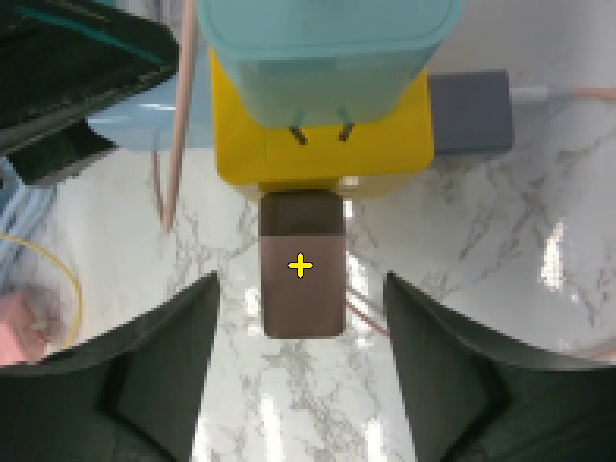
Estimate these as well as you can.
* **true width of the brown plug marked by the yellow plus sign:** 2.6 cm
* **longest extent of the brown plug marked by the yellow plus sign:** 4.6 cm
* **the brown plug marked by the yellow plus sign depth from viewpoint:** 11.5 cm
